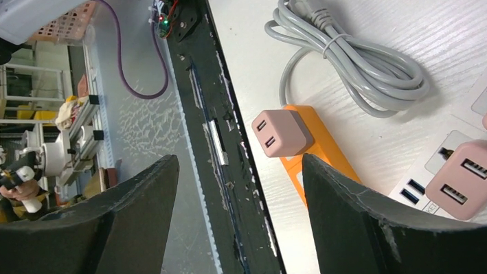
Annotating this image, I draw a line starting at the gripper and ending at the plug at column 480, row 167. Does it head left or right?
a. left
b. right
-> b.
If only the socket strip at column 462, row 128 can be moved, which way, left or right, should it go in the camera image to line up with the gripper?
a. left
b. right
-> a.
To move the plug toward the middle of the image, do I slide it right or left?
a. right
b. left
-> b.
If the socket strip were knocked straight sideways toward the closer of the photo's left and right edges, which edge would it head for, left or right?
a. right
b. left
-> a.
